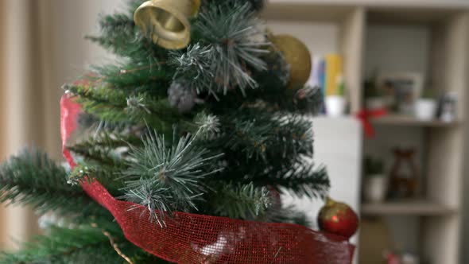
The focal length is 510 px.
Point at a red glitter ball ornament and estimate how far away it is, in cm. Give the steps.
Location: (338, 219)
Edges: (320, 210), (357, 229)
Apparent size = √((357 − 320)² + (229 − 210)²) = 42 px
True size ≈ 7.1 cm
Depth = focal length × true size / apparent size = 510 × 7.1 / 42 = 86.2 cm
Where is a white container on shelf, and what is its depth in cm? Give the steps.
Location: (374, 188)
Edges: (372, 202), (377, 175)
Apparent size = √((377 − 372)² + (202 − 175)²) = 27 px
True size ≈ 9.8 cm
Depth = focal length × true size / apparent size = 510 × 9.8 / 27 = 185.1 cm
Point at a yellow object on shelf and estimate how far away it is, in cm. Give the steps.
Location: (333, 73)
Edges: (331, 95), (334, 54)
Apparent size = √((334 − 331)² + (95 − 54)²) = 41 px
True size ≈ 14.3 cm
Depth = focal length × true size / apparent size = 510 × 14.3 / 41 = 177.9 cm
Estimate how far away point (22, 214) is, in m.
1.625
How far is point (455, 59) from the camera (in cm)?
178.5
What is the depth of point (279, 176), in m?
0.897
